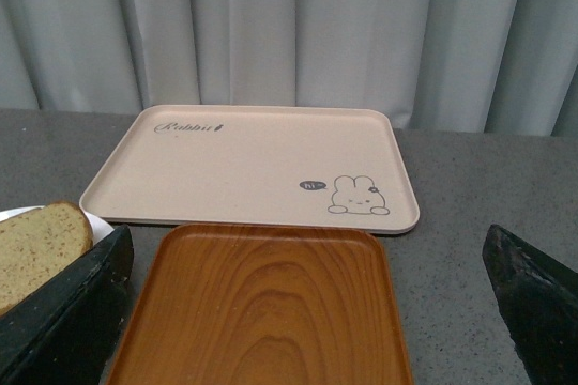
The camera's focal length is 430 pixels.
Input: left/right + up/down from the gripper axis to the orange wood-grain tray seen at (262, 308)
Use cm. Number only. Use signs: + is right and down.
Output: -1.1, 24.1
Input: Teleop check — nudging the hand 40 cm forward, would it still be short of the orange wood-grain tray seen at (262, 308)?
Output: no
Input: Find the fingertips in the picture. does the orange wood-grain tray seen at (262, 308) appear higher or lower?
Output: lower
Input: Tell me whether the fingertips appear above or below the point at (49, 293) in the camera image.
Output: above
